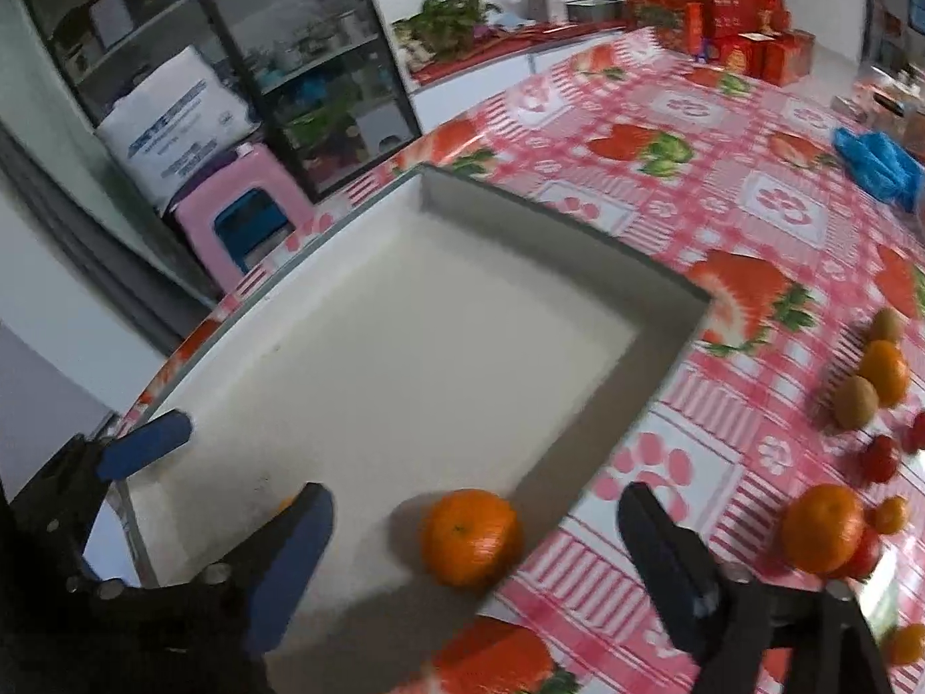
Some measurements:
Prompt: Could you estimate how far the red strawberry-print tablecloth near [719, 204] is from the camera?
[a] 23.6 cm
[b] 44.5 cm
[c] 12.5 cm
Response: a

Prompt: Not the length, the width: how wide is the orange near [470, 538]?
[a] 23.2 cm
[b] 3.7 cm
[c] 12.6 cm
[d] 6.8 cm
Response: b

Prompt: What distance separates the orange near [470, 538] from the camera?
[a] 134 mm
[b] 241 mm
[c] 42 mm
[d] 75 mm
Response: a

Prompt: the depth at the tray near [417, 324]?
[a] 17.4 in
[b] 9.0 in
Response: b

